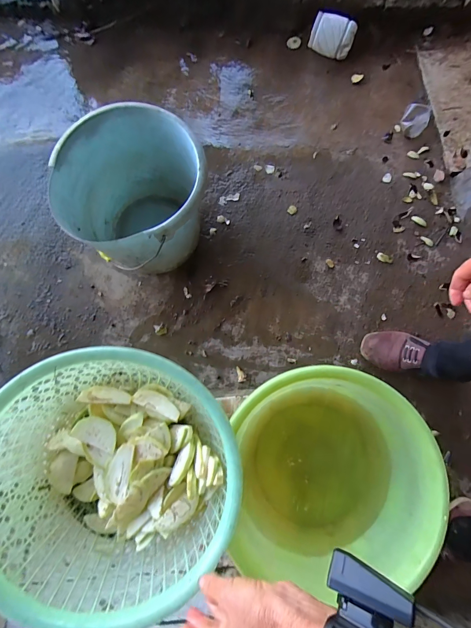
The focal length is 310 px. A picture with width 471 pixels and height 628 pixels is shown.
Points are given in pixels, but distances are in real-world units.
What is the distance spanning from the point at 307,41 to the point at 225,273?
0.822 metres

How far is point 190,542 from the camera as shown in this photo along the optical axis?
42.0 cm

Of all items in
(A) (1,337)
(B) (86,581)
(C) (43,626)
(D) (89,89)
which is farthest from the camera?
(D) (89,89)

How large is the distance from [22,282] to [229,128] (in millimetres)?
745

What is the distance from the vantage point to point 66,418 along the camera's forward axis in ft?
1.533

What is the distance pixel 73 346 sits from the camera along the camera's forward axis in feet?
2.670

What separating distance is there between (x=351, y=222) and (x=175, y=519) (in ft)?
2.661

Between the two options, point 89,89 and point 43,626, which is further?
point 89,89

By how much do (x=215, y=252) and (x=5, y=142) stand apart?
0.729 metres

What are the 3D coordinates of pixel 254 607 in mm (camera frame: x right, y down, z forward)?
(17, 271, 283)

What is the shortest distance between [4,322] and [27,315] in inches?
2.49

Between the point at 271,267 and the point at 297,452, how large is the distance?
476 mm

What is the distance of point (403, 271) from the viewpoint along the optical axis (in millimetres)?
843

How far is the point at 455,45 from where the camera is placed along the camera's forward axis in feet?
3.194

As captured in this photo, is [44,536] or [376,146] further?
[376,146]

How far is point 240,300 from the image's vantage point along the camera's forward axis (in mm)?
837

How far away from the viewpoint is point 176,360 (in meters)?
0.806

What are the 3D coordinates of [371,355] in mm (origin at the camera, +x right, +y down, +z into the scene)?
(345, 104, 777)

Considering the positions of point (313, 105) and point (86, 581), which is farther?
point (313, 105)

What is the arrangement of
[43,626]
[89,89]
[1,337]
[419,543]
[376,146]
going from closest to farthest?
[43,626] < [419,543] < [1,337] < [376,146] < [89,89]

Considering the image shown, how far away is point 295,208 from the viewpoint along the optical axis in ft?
2.851

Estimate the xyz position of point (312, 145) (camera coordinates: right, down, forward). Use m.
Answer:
(0.229, -0.501, 0.915)

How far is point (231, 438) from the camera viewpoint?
0.393 metres
